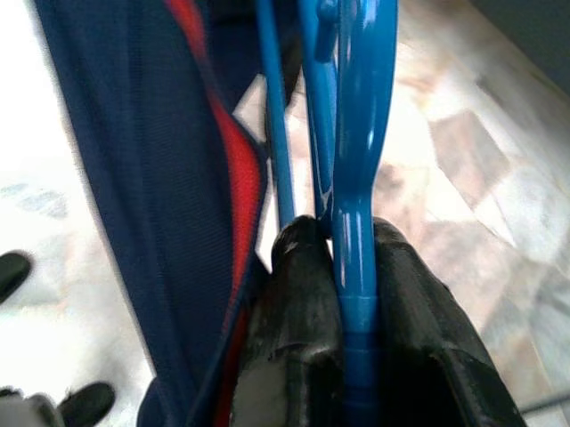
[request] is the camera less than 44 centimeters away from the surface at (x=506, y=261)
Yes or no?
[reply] No.
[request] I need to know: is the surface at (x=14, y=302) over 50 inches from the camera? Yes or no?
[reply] No.
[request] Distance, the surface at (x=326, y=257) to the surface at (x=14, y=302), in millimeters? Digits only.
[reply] 853
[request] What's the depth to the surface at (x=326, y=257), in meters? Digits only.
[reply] 0.072
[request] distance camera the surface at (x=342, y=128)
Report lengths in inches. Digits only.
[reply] 2.5
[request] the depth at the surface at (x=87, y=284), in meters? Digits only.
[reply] 0.753
